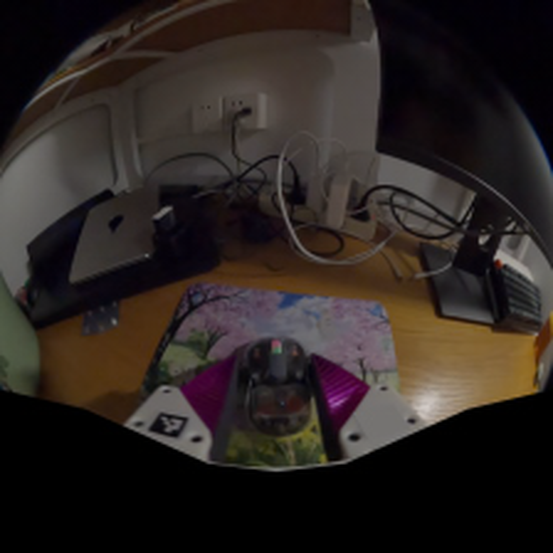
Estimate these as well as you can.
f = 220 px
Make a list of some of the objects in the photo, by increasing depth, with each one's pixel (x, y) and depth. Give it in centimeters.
1. cherry blossom mouse pad: [211, 322], 23.9 cm
2. silver laptop: [117, 233], 28.8 cm
3. white cable: [319, 174], 32.9 cm
4. white wall socket: [233, 104], 34.7 cm
5. white wall socket: [208, 112], 36.4 cm
6. white power strip: [364, 230], 37.3 cm

